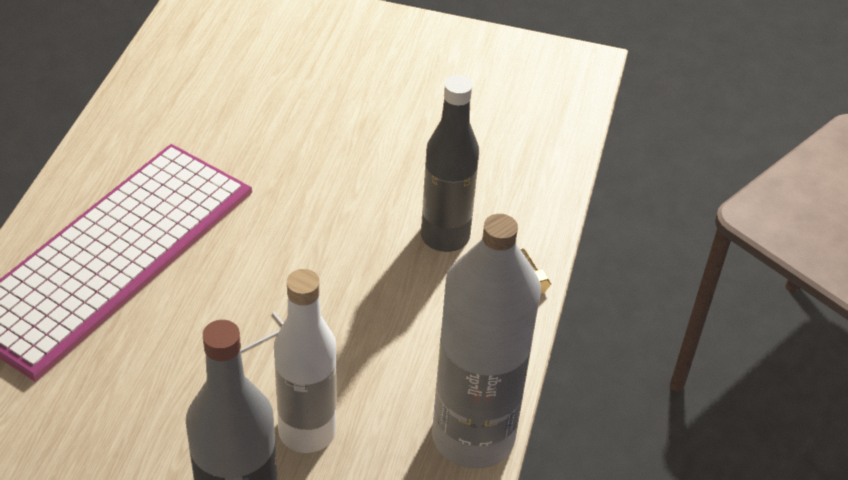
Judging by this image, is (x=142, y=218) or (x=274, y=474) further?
(x=142, y=218)

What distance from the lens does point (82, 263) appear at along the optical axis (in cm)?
147.2

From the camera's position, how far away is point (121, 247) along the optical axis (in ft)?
4.893

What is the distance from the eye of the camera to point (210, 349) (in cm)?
104.2

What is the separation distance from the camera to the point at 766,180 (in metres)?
2.219

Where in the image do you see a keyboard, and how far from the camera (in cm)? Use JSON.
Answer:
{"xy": [109, 256], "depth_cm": 148.1}

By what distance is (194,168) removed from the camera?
1.587 m

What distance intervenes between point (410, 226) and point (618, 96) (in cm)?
161.7

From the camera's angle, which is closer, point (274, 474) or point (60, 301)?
point (274, 474)

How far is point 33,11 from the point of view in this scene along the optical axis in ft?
10.462

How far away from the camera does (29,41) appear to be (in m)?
3.108

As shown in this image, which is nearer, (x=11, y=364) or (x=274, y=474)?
(x=274, y=474)

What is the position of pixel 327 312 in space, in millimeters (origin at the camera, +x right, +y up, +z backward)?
(-108, -82, -1462)

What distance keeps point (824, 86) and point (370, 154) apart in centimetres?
183.3

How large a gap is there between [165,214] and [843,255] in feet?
3.742

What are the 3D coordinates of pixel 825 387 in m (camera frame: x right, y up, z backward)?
(0.772, -0.284, -2.501)

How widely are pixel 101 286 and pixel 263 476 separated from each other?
40.0cm

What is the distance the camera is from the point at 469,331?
1.177 meters
